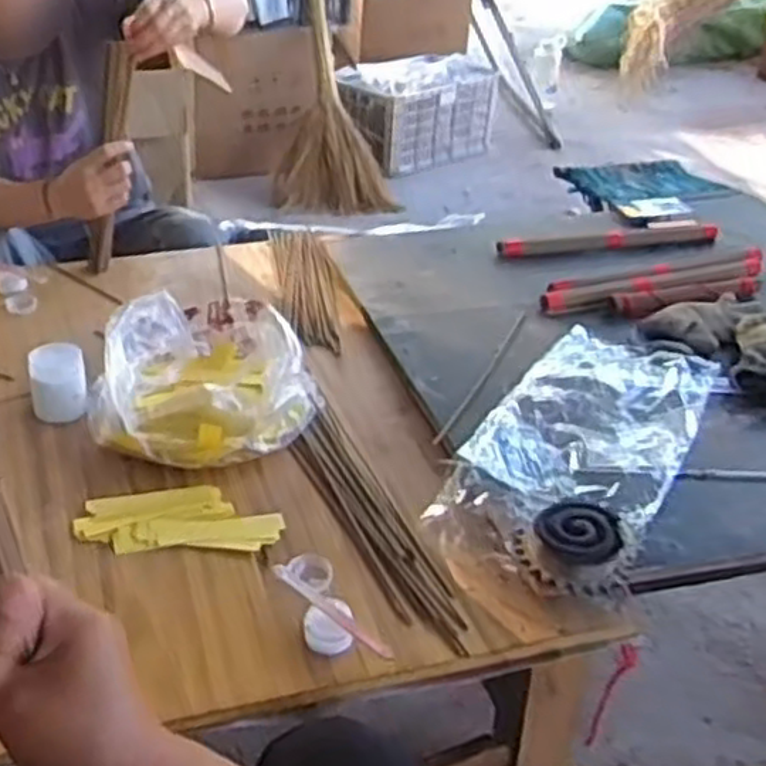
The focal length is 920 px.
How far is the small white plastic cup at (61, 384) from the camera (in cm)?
94.2
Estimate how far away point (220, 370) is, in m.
0.897
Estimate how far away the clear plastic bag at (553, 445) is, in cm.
86.2
